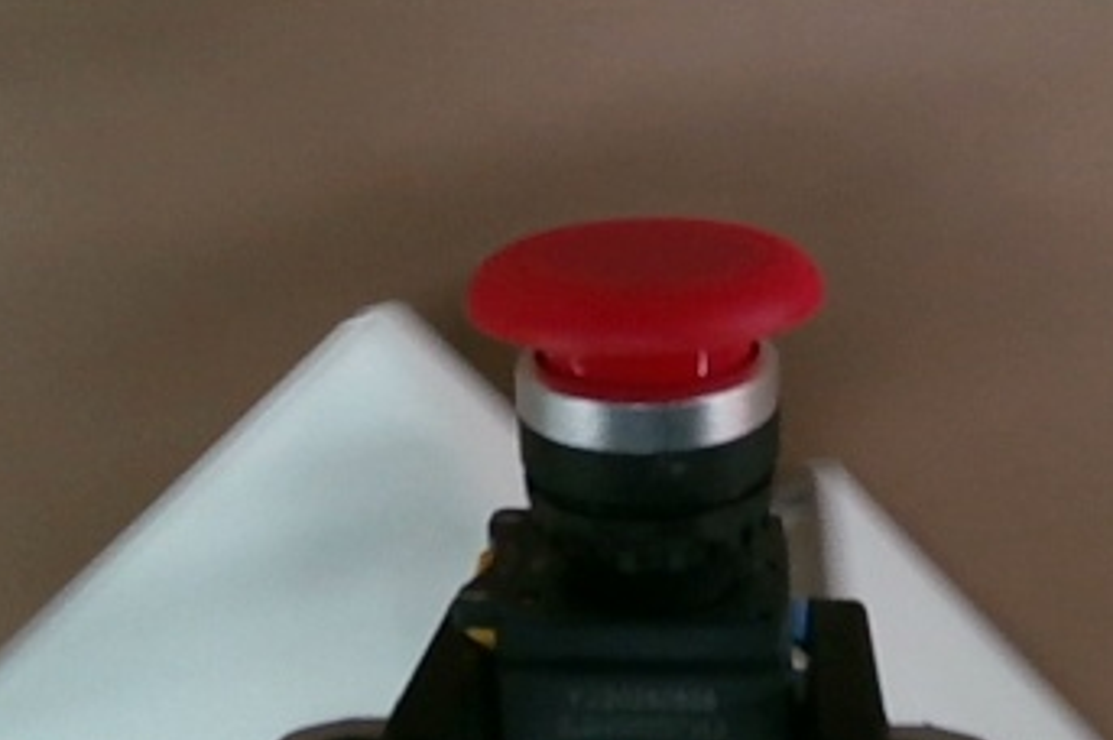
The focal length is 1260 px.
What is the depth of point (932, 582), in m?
0.466
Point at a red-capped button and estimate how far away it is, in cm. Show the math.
Location: (634, 309)
Opposite edges: (468, 309), (816, 309)
Span in the image = 816 − 468 = 348 px
True span ≈ 3.8 cm
Depth = focal length × true span / span in the image = 1260 × 3.8 / 348 = 13.8 cm
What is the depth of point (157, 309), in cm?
45.1
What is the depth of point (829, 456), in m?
0.461
